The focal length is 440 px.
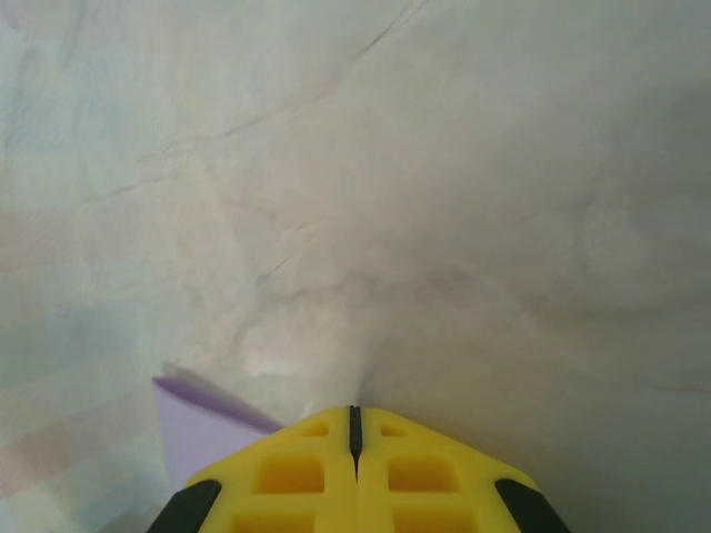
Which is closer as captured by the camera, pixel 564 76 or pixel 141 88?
pixel 564 76

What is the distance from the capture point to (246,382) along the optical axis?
11.8cm

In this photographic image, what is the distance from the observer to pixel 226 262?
11.3 centimetres

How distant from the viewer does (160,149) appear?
121 millimetres

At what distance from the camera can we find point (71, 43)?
0.455ft

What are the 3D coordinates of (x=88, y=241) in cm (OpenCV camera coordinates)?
(-9.6, -1.0, 16.0)

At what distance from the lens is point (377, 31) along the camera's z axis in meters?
0.07

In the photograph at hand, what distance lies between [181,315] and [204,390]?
2.4cm

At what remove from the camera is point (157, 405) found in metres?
0.15

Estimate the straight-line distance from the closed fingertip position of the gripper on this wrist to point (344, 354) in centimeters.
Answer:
1.7

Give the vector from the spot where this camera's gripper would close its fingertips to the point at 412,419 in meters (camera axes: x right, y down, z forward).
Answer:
(0.011, -0.005, -0.006)

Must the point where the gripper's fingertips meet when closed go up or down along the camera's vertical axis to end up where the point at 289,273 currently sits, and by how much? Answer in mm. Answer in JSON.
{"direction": "up", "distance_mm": 34}

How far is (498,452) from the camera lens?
0.253 feet

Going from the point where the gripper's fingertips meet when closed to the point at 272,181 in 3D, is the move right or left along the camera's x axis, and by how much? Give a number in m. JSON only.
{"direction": "left", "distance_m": 0.019}

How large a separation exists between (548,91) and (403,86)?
0.02 meters

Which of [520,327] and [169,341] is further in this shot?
[169,341]

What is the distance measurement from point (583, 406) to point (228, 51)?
0.327 feet

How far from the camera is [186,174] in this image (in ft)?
0.38

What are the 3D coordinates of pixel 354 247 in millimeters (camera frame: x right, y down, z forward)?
(1, -4, 87)

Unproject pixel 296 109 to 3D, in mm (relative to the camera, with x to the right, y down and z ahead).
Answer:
(-11, -33, 89)

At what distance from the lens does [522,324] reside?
0.230ft

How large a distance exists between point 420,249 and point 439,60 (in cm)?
3.1

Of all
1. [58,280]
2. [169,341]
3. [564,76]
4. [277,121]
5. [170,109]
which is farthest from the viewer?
[58,280]

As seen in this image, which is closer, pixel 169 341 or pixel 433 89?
pixel 433 89

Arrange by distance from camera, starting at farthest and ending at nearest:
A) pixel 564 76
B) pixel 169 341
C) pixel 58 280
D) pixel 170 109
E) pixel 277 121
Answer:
pixel 58 280, pixel 169 341, pixel 170 109, pixel 277 121, pixel 564 76

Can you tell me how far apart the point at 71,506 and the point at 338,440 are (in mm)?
241

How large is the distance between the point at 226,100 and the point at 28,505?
332mm
